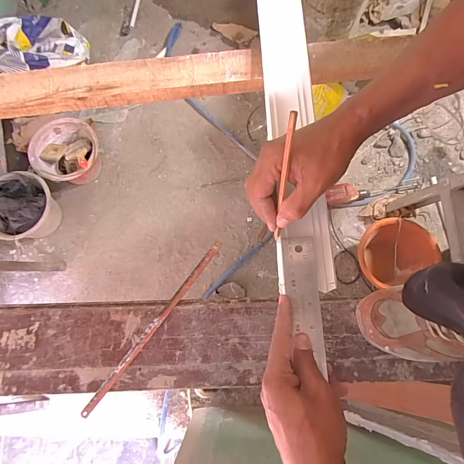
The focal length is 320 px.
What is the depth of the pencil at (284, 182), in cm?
33.2
